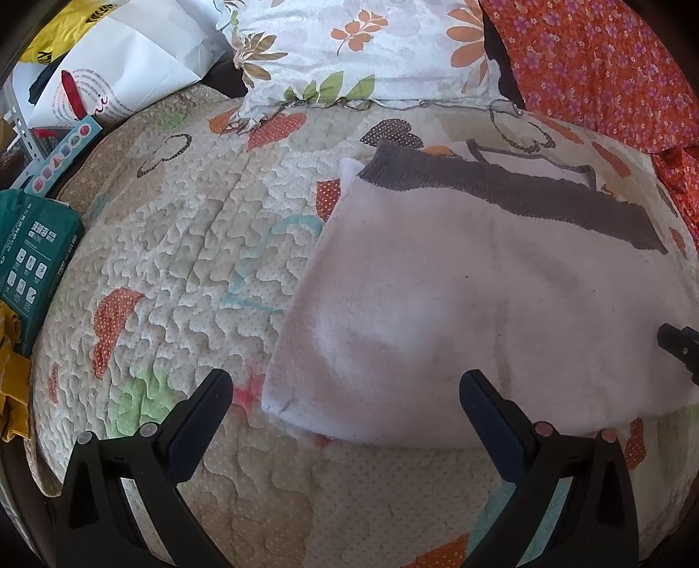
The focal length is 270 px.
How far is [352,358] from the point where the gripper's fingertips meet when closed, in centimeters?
0.9

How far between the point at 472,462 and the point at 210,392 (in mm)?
132

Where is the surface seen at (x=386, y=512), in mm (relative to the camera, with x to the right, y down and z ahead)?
(21, 113, 103)

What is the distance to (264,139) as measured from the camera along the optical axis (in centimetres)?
29.5

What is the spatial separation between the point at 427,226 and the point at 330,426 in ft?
0.45

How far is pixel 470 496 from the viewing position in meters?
0.10

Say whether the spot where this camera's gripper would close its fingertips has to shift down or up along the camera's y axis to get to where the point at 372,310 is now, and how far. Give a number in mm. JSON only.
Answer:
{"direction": "up", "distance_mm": 24}

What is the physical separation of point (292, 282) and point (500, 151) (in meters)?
0.27

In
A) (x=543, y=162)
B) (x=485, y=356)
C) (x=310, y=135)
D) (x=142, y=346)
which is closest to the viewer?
(x=485, y=356)

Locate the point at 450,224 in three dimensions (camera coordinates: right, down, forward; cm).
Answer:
(7.0, -4.6, 16.8)

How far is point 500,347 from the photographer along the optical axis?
13.0cm

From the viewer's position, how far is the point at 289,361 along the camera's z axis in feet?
0.44

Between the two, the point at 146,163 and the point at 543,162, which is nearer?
the point at 543,162

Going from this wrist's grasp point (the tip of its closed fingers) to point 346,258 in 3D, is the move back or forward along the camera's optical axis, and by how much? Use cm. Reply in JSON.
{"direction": "forward", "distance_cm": 3.6}

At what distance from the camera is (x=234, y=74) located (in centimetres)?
38.3

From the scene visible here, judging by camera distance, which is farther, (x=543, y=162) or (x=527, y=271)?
(x=543, y=162)

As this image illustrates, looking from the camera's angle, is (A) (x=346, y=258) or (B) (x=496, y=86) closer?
(A) (x=346, y=258)

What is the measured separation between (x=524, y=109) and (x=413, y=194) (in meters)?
0.43

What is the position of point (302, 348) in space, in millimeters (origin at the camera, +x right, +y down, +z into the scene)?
(-23, 30, 138)

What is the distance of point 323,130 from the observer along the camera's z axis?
11.31 inches

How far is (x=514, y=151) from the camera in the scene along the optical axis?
0.24 m

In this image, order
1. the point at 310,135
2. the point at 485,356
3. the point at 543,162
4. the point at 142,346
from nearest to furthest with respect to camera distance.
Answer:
the point at 485,356, the point at 142,346, the point at 543,162, the point at 310,135

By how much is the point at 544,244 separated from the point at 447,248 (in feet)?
0.26

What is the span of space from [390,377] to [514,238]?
4.99 inches

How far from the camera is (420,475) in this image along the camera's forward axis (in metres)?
0.11

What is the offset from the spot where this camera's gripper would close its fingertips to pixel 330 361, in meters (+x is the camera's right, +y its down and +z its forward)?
(-0.008, 0.001, 0.007)

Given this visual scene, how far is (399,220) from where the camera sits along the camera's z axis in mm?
176
